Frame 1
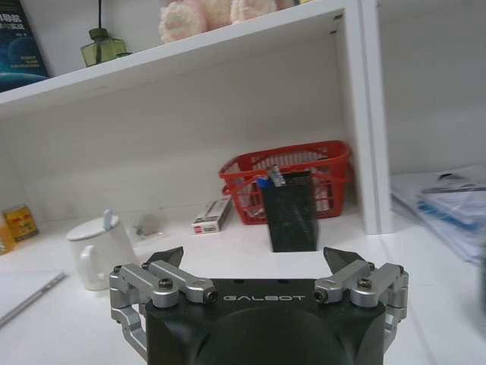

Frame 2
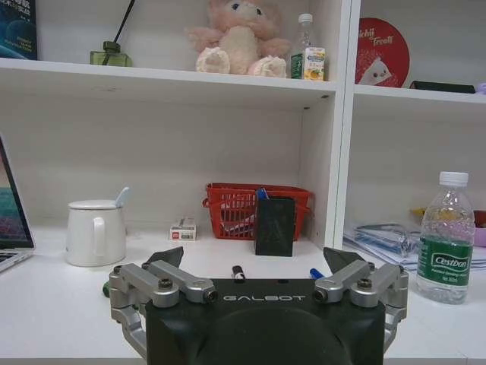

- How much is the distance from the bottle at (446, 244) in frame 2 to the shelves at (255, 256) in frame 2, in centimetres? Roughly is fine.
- 30 cm
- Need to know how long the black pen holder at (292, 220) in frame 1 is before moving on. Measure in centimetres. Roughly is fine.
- 13 cm
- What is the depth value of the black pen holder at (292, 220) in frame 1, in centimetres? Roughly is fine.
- 44 cm
